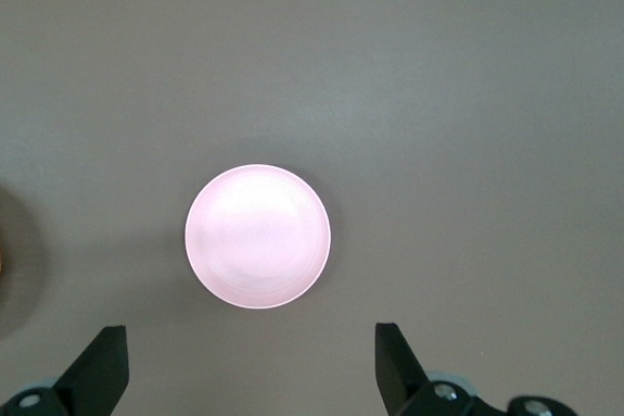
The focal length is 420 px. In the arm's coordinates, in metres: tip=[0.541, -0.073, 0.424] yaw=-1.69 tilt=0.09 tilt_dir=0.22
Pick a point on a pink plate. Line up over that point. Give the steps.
Pink plate: pixel (258, 226)
Where the gripper would land: (278, 211)
Gap right in the picture ≈ -0.028 m
Gap up in the picture ≈ -0.020 m
Picture right, in the arm's axes = (cos(yaw), sin(yaw)) = (cos(-1.69), sin(-1.69)) = (-0.119, -0.993)
Picture up, in the arm's axes = (-sin(yaw), cos(yaw)) = (0.993, -0.119)
Move = gap right * picture right + gap up * picture up = -0.028 * (-0.119, -0.993) + (-0.020) * (0.993, -0.119) = (-0.017, 0.030) m
Target = tip + move = (0.541, -0.073) + (-0.017, 0.030) = (0.524, -0.043) m
Length of the move = sqrt((-0.017)^2 + 0.030^2) = 0.034 m
Lined up before moving (within 0.02 m)? 0.034 >= 0.02, so no
